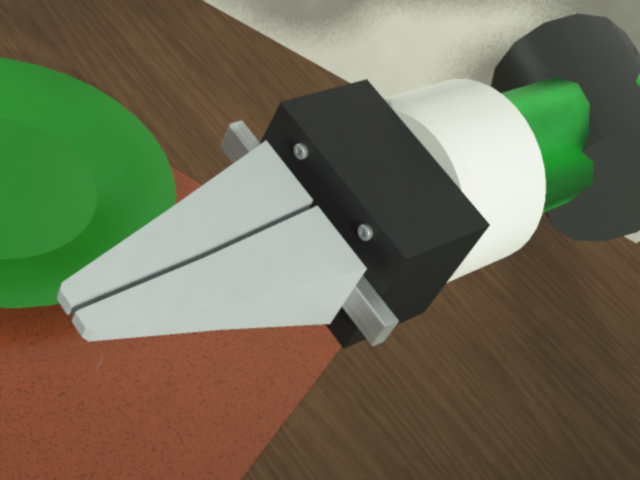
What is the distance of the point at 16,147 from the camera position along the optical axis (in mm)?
664

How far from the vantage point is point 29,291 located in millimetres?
583

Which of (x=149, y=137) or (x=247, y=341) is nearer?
(x=247, y=341)

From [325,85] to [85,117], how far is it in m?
0.179

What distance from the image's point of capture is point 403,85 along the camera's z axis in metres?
0.790

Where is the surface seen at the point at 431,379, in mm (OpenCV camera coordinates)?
(59, 74, 637)

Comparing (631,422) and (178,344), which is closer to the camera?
(178,344)

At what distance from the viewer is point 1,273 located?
1.933 ft

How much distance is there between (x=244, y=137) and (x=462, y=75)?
0.403 m

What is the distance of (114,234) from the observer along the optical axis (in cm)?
63.0

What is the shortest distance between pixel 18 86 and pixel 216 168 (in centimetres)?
12.2

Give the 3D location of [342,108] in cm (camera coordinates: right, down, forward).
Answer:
(0.7, -4.2, 38.5)

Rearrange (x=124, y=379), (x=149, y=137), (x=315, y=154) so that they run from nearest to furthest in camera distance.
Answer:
(x=315, y=154) < (x=124, y=379) < (x=149, y=137)

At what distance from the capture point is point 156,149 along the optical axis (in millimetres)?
680

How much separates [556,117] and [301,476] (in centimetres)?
22.9

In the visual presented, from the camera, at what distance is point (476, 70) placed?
0.759 meters

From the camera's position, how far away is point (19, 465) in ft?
1.734

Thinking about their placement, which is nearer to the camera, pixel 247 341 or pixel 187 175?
pixel 247 341

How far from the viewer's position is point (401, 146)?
0.384 meters

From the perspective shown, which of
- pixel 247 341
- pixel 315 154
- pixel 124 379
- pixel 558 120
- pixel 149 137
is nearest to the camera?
pixel 315 154

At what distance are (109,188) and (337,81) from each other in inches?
8.21

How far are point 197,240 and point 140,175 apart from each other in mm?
325

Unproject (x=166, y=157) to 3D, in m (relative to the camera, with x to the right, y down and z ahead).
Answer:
(-0.086, -0.046, 0.678)
